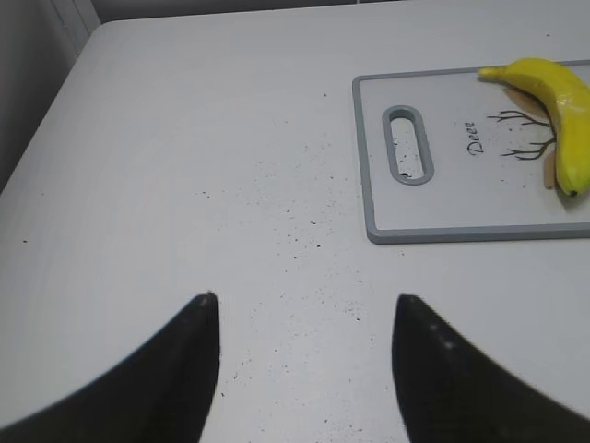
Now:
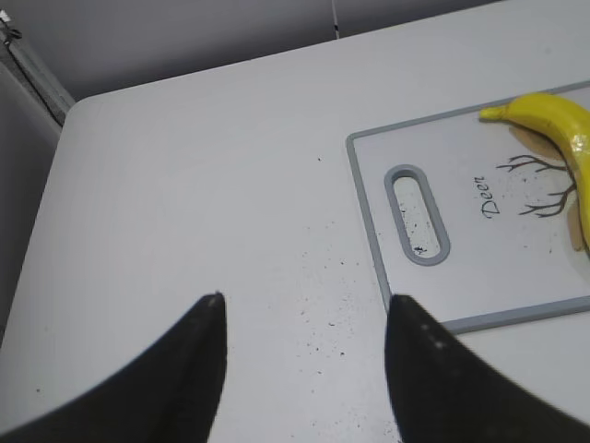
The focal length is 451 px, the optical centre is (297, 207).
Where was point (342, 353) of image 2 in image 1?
[318, 246]
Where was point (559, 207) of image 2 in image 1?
[538, 153]
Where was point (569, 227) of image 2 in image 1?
[544, 170]
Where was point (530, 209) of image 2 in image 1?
[512, 152]
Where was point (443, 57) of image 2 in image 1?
[453, 29]
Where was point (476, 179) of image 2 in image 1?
[466, 124]
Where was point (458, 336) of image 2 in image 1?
[428, 245]
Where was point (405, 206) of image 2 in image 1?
[398, 140]
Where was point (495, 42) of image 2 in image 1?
[502, 24]
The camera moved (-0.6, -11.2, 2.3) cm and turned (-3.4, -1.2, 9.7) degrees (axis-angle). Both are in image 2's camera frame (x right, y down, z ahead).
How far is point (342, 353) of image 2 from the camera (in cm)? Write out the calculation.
Match in image 1: (318, 246)
Lens distortion: small
Without the rotation = (318, 246) rotated by (3.4, 1.2, -9.7) degrees = (331, 214)
Shift in y = 214 - 353 = -139 px
Pixels from centre = 214 - 207 = 7 px
Depth = (focal length * move down - pixels from centre * move ahead) / shift = (451 * (-11.2) - 7 * 2.3) / (-139) = (-5051.2 - 16.1) / (-139) = -5067.3 / (-139) = 36.5 cm
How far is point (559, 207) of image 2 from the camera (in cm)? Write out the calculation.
Match in image 1: (538, 153)
Lens distortion: small
Without the rotation = (538, 153) rotated by (3.4, 1.2, -9.7) degrees = (538, 83)
Shift in y = 83 - 207 = -124 px
Pixels from centre = 83 - 207 = -124 px
Depth = (focal length * move down - pixels from centre * move ahead) / shift = (451 * (-11.2) - (-124) * 2.3) / (-124) = (-5051.2 - (-285.2)) / (-124) = -4766 / (-124) = 38.4 cm
